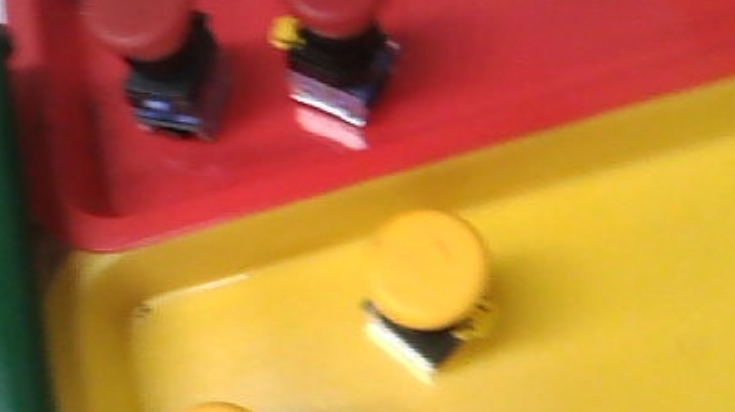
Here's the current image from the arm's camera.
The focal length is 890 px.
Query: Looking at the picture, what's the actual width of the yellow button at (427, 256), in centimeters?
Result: About 3.4 centimeters.
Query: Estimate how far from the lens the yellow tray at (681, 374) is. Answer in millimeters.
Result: About 323 millimeters.
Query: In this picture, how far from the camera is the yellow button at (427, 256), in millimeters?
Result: About 267 millimeters.
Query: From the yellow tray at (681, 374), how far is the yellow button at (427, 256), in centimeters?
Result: About 12.0 centimeters.
